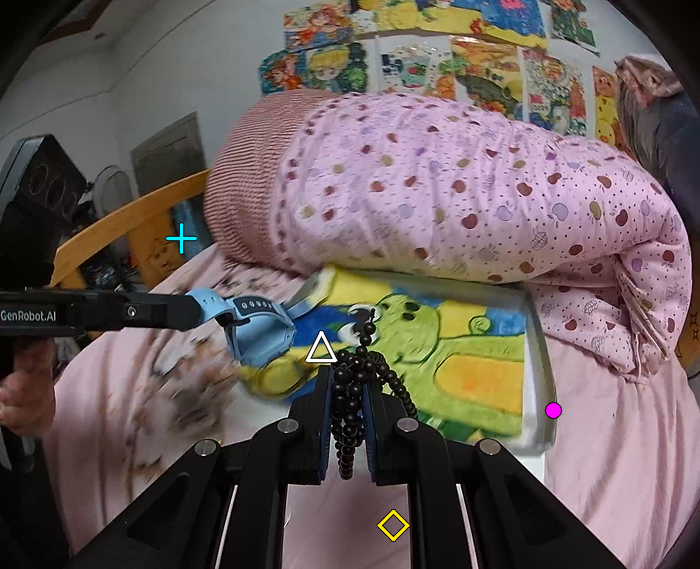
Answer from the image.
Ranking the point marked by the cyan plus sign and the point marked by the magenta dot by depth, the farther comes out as the point marked by the cyan plus sign.
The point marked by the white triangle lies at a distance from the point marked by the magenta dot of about 29.5cm.
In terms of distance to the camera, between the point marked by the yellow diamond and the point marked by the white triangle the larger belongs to the point marked by the white triangle.
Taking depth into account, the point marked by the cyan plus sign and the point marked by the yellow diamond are 186.2cm apart.
